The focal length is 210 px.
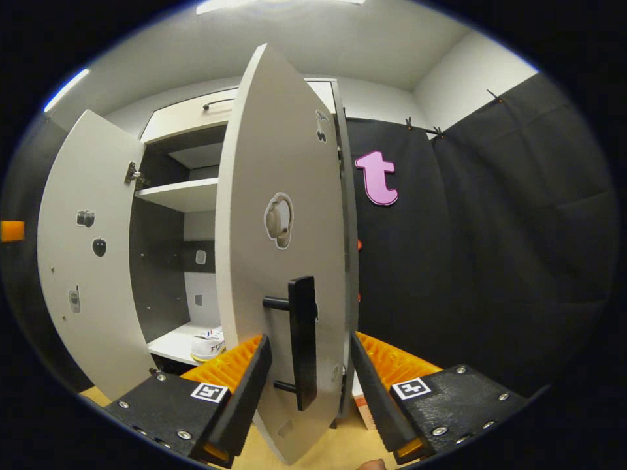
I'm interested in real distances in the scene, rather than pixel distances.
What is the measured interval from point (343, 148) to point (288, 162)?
208 millimetres

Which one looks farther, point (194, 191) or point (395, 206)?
point (395, 206)

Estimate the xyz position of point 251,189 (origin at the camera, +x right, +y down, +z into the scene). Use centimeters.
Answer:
(-4.7, -3.9, 15.0)

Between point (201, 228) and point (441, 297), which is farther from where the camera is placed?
point (441, 297)

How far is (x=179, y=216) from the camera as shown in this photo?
2.004ft

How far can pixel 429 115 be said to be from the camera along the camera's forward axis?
1544mm

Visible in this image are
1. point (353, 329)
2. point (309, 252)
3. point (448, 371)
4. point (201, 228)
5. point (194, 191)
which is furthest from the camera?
point (201, 228)

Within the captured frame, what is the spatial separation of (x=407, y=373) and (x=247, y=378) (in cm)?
8.2

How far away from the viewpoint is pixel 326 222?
0.936 feet

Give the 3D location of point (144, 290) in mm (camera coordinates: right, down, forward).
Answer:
(-458, 167, 408)

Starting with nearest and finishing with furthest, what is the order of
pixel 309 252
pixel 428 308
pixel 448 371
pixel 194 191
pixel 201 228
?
1. pixel 448 371
2. pixel 309 252
3. pixel 194 191
4. pixel 201 228
5. pixel 428 308

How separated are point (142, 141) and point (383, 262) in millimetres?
966

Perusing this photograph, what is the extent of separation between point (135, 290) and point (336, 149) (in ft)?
1.981

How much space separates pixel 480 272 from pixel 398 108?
190.1cm

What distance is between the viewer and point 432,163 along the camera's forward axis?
2.990ft

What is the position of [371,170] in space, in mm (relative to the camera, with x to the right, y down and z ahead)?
(250, -314, 836)

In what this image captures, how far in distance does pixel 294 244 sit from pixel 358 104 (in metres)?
2.003

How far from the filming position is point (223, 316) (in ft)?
0.397

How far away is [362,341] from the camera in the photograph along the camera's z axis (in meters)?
0.123

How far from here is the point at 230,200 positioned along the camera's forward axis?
130 millimetres

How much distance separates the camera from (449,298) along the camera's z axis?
817 millimetres

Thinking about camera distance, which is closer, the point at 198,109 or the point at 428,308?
the point at 198,109

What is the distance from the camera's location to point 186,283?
622mm
